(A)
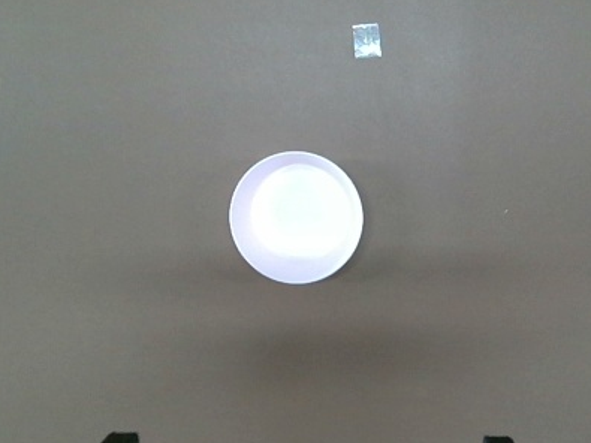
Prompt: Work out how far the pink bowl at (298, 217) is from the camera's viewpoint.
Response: 57 centimetres

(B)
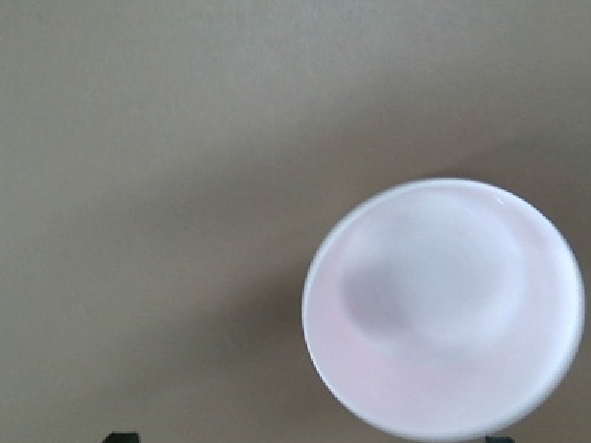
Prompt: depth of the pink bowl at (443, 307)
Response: 27 centimetres

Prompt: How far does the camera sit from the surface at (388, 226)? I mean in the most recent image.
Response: 27 centimetres

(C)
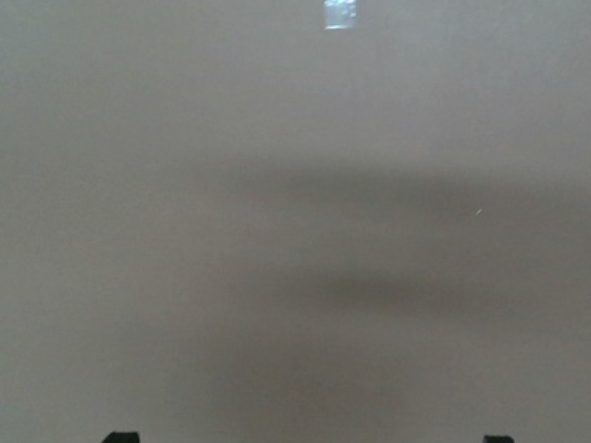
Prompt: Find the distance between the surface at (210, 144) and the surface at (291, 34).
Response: 12 centimetres

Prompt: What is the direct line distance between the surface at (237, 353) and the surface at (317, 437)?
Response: 12 centimetres

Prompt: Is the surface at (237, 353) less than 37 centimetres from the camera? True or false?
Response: false

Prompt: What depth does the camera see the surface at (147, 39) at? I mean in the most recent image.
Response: 52 centimetres

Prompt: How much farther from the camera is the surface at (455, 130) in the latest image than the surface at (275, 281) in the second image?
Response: 20 centimetres

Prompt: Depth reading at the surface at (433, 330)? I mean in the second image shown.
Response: 27 centimetres

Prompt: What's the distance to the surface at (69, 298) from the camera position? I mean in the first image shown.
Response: 60 centimetres

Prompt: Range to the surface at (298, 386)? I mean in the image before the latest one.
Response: 30 centimetres

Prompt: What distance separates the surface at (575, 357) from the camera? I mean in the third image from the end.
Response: 57 centimetres

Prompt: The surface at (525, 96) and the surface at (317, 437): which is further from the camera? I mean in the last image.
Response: the surface at (317, 437)

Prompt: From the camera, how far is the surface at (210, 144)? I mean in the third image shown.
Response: 54 centimetres

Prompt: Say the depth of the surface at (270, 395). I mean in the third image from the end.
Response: 60 centimetres

